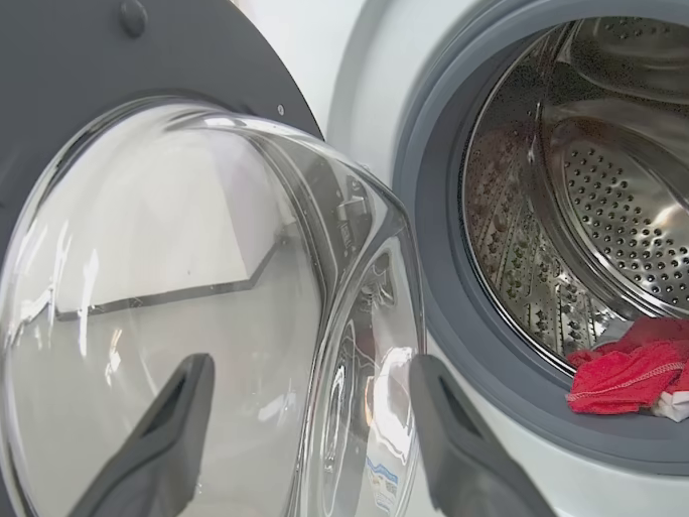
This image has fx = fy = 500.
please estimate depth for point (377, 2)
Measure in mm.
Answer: approx. 381 mm
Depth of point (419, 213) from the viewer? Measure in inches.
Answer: approx. 17.6 in
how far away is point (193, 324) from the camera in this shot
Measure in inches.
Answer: approx. 7.9 in
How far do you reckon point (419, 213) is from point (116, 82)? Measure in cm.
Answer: approx. 28.9 cm
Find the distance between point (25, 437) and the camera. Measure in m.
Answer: approx. 0.158 m
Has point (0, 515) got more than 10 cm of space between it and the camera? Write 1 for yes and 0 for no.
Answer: 1
